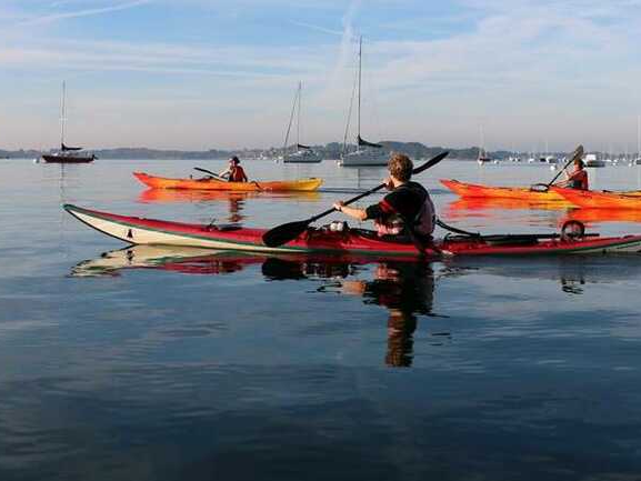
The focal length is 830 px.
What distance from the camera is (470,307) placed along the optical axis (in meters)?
10.1

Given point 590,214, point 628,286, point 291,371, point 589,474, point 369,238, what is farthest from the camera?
point 590,214

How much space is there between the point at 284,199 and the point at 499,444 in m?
32.2

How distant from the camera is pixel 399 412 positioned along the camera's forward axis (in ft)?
19.2

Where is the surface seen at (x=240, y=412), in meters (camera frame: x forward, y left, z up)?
(5.88, 0.56, -1.21)

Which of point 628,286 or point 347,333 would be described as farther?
point 628,286

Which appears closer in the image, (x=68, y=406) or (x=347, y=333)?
(x=68, y=406)

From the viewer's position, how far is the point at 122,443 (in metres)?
5.28

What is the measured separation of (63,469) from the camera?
4.89 m

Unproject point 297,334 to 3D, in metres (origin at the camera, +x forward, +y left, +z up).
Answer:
(8.52, 0.24, -0.96)

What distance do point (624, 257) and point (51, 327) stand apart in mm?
9764

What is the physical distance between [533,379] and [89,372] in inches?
144

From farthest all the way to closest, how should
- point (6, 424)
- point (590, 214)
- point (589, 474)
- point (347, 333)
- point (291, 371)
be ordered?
point (590, 214) → point (347, 333) → point (291, 371) → point (6, 424) → point (589, 474)

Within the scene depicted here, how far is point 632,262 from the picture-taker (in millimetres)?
13796

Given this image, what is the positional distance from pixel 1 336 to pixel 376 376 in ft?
13.3

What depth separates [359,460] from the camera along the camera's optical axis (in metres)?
4.97

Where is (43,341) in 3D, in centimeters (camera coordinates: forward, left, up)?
(825, 269, -99)

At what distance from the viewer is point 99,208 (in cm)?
3078

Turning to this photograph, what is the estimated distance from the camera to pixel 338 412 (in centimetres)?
585

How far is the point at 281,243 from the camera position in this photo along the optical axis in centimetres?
1445

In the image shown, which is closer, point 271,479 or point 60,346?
point 271,479

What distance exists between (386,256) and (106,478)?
372 inches

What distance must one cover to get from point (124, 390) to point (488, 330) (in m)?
3.94
